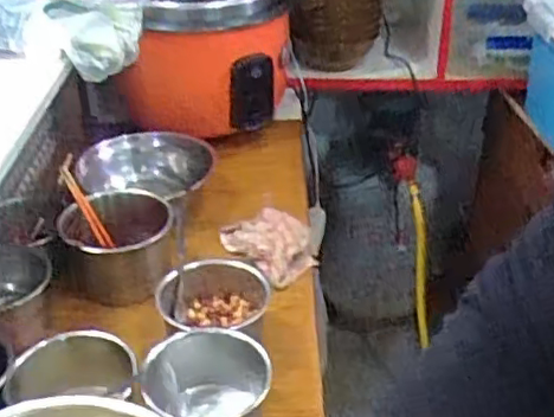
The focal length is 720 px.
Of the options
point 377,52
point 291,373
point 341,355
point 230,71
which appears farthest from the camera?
point 341,355

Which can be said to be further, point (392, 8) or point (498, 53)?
point (392, 8)

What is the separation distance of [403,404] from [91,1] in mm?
1330

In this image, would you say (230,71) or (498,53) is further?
(498,53)

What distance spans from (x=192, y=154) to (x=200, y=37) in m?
0.192

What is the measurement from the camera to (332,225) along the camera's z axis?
1712 mm

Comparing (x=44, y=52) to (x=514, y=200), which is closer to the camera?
(x=44, y=52)

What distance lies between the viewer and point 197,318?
34.53 inches

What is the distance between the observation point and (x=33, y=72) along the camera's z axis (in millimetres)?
1032

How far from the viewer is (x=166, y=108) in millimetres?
1352

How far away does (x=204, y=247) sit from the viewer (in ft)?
3.417

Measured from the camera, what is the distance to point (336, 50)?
1.502m

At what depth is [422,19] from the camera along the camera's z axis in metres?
1.805

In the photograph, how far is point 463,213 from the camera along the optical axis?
1817 millimetres

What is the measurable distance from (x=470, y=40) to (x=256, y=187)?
26.30 inches

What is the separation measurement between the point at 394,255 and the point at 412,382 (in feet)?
1.137

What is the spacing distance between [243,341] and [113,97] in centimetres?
67.2

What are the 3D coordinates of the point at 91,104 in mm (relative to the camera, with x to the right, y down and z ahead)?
(-340, -190, 1319)

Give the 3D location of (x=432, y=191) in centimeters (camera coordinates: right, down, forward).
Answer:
(37.4, -4.1, 175.3)

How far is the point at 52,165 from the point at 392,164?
90.6 cm

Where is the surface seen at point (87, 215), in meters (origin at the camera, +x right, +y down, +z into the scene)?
(-0.260, 0.009, 0.982)

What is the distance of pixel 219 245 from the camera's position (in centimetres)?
103.9

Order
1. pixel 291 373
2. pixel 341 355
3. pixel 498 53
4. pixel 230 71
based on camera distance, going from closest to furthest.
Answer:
1. pixel 291 373
2. pixel 230 71
3. pixel 498 53
4. pixel 341 355
